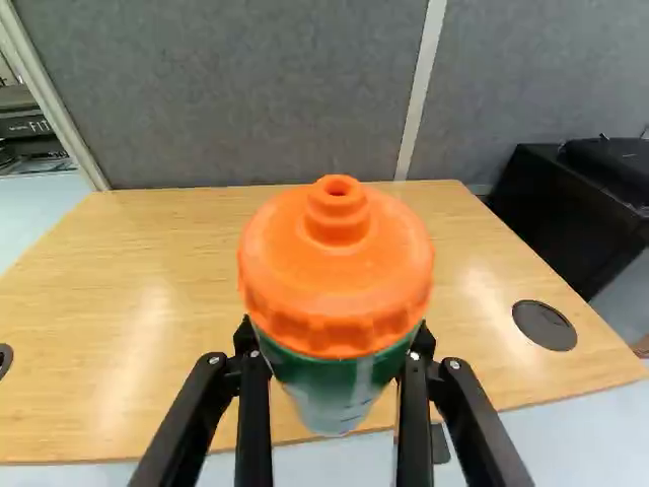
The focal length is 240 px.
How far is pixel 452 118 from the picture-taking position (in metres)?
0.664

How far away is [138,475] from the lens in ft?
0.241

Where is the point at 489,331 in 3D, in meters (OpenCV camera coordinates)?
(0.239, 0.121, 0.367)

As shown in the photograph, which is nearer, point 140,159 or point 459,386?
point 459,386

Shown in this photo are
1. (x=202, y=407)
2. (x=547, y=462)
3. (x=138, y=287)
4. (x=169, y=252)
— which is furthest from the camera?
(x=547, y=462)

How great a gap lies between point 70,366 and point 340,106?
2.320 feet

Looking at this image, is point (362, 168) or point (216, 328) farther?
point (362, 168)

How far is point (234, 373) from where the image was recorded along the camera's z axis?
0.117 m

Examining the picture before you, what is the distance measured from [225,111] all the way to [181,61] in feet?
0.392

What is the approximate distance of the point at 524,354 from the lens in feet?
1.116

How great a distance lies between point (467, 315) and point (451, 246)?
0.583 ft

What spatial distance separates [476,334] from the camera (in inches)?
14.29

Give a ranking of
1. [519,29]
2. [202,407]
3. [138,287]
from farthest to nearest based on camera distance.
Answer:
[519,29]
[138,287]
[202,407]

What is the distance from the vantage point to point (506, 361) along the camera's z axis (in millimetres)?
333

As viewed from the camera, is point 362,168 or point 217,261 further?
point 362,168

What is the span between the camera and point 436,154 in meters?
0.733

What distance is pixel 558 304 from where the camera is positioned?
16.07 inches

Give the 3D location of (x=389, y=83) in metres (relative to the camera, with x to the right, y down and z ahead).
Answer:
(0.138, -0.418, 0.591)

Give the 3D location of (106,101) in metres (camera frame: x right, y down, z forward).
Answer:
(-0.517, -0.343, 0.530)

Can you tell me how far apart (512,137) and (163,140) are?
0.985m

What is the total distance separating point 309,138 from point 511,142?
24.39 inches

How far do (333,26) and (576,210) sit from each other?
2.326ft

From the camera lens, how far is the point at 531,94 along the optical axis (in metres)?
0.646
